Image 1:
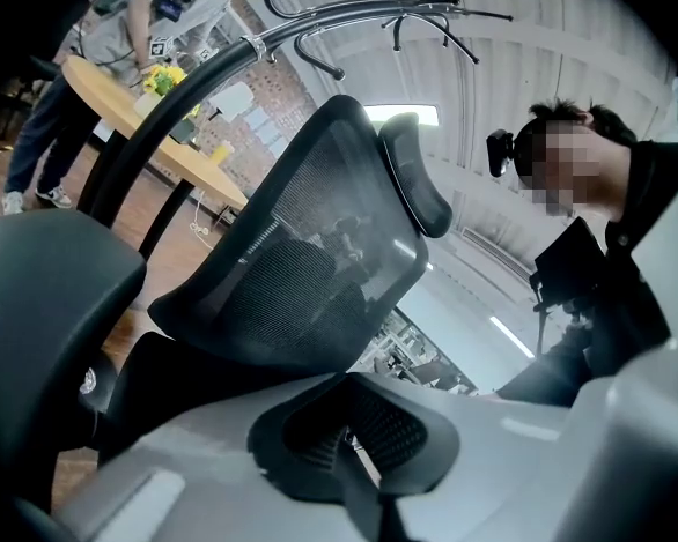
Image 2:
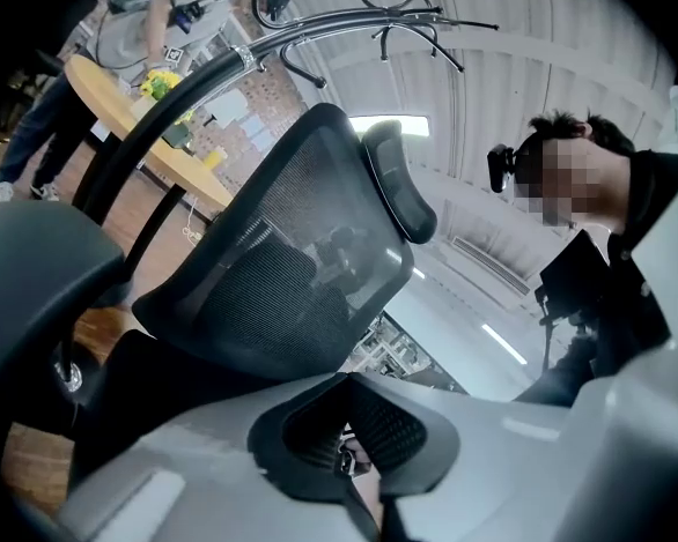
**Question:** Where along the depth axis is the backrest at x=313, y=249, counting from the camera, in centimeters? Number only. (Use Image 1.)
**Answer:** 29.1

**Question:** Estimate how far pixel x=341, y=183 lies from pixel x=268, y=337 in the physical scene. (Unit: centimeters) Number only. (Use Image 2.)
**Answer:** 32.8

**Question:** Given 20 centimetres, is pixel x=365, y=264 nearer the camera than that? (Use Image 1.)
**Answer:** no

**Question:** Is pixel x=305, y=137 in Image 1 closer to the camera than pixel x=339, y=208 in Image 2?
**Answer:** yes

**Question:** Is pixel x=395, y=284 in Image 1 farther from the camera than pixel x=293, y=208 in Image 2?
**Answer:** yes

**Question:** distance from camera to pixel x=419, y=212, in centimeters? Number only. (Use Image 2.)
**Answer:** 45.9

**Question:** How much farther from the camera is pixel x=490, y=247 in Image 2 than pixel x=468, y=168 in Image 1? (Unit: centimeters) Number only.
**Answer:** 34.6

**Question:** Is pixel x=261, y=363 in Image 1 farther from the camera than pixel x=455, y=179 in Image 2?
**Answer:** no

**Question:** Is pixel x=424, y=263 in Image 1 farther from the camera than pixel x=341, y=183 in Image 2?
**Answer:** yes

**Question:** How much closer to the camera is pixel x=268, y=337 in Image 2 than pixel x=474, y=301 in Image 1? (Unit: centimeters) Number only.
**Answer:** 289.0

